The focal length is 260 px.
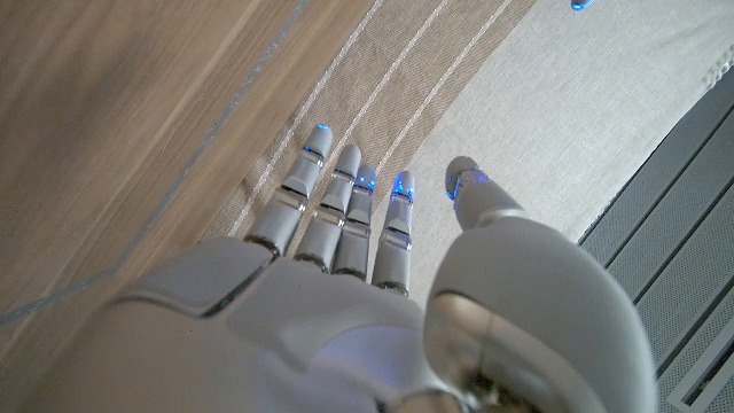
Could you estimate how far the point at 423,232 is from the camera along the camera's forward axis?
27.13 inches

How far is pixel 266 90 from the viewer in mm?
395

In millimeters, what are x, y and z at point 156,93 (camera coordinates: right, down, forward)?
(-182, -96, 217)

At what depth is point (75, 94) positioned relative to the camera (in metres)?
0.163

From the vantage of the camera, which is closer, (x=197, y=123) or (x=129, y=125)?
(x=129, y=125)

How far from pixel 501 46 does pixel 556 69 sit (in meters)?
0.162

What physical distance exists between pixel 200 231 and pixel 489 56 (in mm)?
781

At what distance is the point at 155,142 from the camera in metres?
0.257

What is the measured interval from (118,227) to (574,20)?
3.213 feet

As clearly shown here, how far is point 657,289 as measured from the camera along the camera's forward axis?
4.435 feet

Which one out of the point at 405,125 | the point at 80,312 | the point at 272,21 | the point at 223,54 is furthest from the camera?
the point at 405,125

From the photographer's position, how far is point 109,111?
0.627 ft

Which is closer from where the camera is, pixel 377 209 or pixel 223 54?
pixel 223 54

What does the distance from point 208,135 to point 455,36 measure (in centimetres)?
58.0

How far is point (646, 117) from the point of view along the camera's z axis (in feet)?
2.336

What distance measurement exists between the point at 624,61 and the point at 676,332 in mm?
1580

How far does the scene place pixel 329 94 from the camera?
1.957ft

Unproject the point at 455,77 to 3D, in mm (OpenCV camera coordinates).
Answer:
(207, -313, 629)

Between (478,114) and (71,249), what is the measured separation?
74.6 centimetres

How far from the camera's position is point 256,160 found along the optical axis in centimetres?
57.9

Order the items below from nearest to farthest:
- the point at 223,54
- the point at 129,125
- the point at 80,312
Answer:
the point at 129,125, the point at 223,54, the point at 80,312

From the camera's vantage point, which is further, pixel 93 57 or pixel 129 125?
pixel 129 125

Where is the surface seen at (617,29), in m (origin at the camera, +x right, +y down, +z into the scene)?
(0.626, -0.438, 0.653)
